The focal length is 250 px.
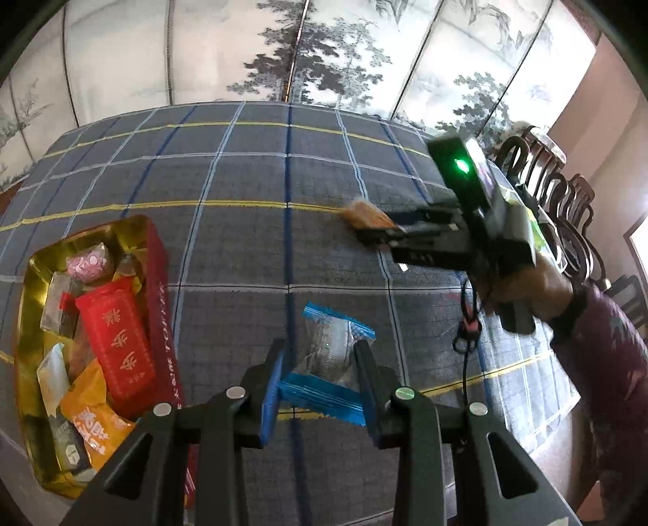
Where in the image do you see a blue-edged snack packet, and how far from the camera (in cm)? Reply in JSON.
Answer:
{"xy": [330, 356], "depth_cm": 10.9}

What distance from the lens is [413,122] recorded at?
0.947 meters

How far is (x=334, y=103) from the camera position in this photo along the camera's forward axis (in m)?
0.826

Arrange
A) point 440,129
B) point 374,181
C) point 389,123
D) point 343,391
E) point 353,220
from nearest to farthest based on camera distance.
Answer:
point 343,391, point 353,220, point 374,181, point 389,123, point 440,129

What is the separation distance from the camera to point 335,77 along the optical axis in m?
0.717

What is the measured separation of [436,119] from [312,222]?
3.636 ft

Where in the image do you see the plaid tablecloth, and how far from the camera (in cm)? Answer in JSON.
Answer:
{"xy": [242, 251], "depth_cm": 23.6}

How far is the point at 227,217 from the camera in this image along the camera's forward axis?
0.830 ft

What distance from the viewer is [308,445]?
6.41 inches

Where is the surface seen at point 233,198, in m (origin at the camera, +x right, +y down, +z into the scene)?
(-0.100, -0.096, 0.269)

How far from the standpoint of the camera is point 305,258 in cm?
24.7

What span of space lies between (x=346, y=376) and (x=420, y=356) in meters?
0.147

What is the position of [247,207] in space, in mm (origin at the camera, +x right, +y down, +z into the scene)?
(-81, -82, 265)

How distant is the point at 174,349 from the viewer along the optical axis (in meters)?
0.176

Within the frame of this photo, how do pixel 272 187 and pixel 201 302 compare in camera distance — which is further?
pixel 272 187

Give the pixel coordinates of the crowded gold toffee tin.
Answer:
[32, 266]

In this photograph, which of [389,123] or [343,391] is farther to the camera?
[389,123]

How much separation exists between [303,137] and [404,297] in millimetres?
306

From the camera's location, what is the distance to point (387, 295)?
24.7cm

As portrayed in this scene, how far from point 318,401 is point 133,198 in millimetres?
318
